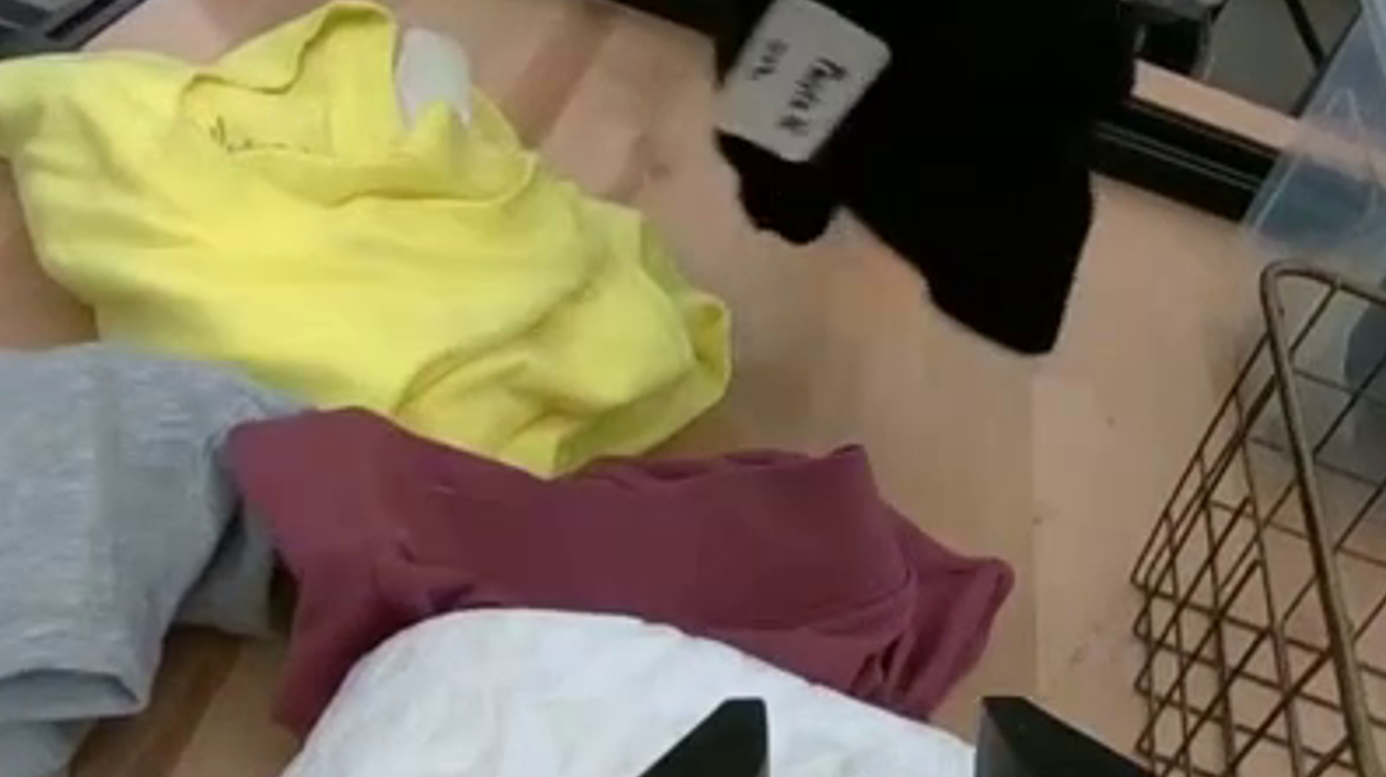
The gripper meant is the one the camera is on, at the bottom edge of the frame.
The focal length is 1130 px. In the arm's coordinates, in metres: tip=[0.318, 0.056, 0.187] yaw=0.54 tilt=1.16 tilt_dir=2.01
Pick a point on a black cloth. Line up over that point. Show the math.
Black cloth: at (946, 89)
Spot straight below the gripper: below the image
Error right in the image ≈ 0.043 m
Error up in the image ≈ 0.233 m
Image right, in the arm's axes = (cos(yaw), sin(yaw)) = (cos(0.54), sin(0.54)) = (0.858, 0.514)
Image up, in the arm's axes = (-sin(yaw), cos(yaw)) = (-0.514, 0.858)
Move = error right × image right + error up × image up = 0.043 × (0.858, 0.514) + 0.233 × (-0.514, 0.858) = (-0.083, 0.222) m
New position = tip + move = (0.318, 0.056) + (-0.083, 0.222) = (0.235, 0.278) m
Distance to move = √((-0.083)² + 0.222²) = 0.237 m
Lined up already (within 0.02 m)? 0.237 ≥ 0.02, so no
